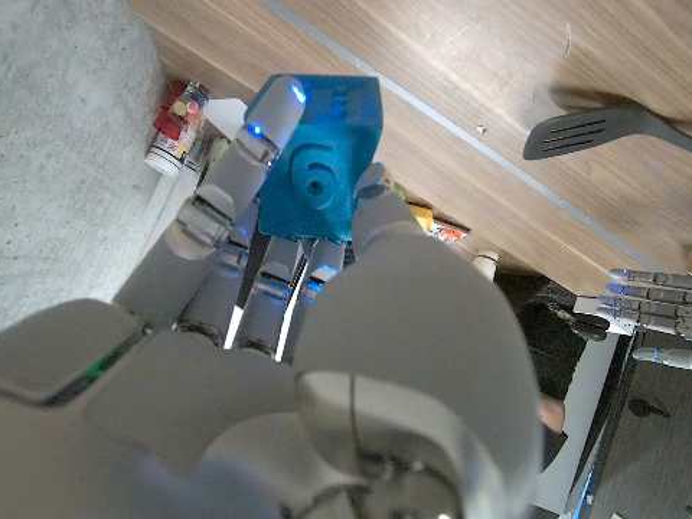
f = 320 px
[request] What's the depth of the surface at (371, 30) in this frame in cm?
[reply] 43.8cm.
[request] How far off is the surface at (133, 205) from whoever took this picture in cm?
[reply] 105.7cm.
[request] Of the surface at (580, 323) and the surface at (681, 237), which one is farther from the camera?
[reply] The surface at (580, 323).
[request] Could you estimate how far the surface at (434, 28) is from the camera in cm?
[reply] 40.3cm.
[request] What's the depth of the surface at (640, 26) in this frame in cm?
[reply] 33.2cm.
[request] Find the distance between the surface at (552, 100) and the camera. I need it in cm.
[reply] 43.6cm.
